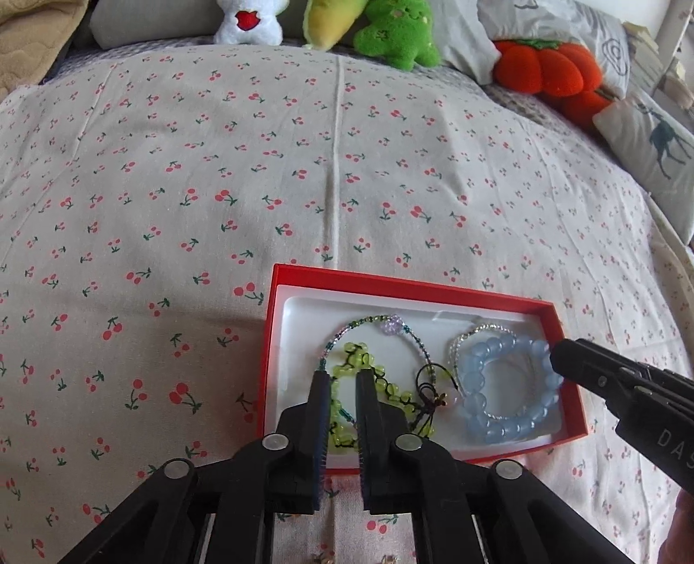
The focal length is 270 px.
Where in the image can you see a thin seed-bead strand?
[357,323]

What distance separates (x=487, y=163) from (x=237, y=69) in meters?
0.32

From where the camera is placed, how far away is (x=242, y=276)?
0.20m

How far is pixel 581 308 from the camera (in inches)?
10.29

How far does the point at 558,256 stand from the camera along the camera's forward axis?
0.29 m

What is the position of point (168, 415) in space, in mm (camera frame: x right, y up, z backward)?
(-95, -66, -142)

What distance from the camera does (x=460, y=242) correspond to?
257 millimetres

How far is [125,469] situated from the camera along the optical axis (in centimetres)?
11.9

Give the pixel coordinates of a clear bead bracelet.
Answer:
(482, 332)

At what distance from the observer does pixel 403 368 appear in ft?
0.52

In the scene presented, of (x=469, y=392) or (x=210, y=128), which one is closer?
(x=469, y=392)

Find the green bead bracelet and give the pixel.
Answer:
(382, 382)

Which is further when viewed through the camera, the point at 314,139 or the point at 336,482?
the point at 314,139

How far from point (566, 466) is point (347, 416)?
0.600ft

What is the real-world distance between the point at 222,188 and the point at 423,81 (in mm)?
332

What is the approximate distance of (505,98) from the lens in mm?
582

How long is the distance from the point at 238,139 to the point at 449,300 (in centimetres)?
24.3

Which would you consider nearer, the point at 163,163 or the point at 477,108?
the point at 163,163

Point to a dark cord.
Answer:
(434, 382)

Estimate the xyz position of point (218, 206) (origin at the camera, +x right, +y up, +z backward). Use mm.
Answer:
(-99, 65, -224)

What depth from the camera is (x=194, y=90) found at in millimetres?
275
